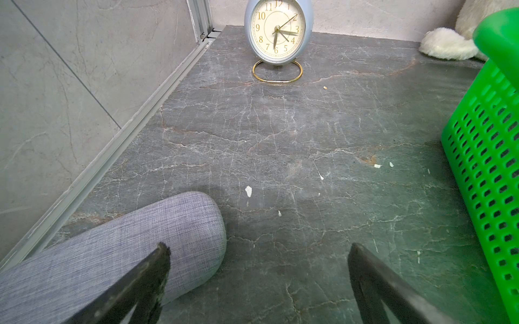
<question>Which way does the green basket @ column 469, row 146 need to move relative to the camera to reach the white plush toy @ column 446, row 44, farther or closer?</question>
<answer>farther</answer>
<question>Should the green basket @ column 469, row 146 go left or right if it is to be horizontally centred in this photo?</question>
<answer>left</answer>
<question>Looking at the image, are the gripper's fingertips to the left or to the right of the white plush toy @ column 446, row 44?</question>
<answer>left</answer>
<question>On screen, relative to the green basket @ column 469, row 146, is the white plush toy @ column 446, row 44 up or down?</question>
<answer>up</answer>
